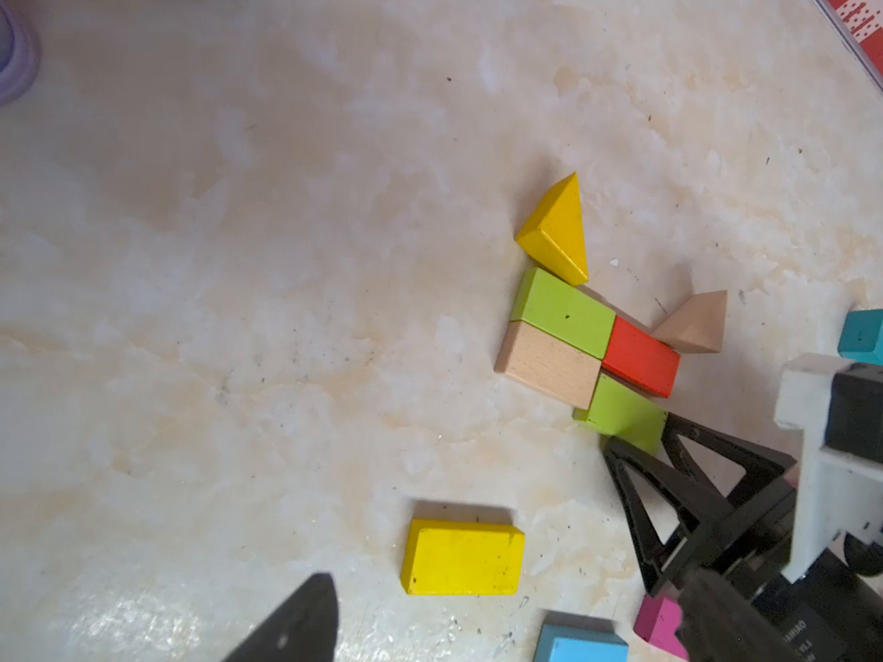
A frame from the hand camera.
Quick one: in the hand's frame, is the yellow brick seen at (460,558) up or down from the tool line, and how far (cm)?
down: 10.4
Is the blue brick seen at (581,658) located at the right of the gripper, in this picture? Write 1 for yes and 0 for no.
1
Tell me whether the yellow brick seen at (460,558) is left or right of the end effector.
left
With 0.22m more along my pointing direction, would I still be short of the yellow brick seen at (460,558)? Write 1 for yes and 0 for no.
0
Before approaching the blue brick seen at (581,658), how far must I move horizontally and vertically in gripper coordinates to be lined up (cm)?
right: 4.1, down: 18.0
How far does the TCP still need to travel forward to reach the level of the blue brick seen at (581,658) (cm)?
9.3
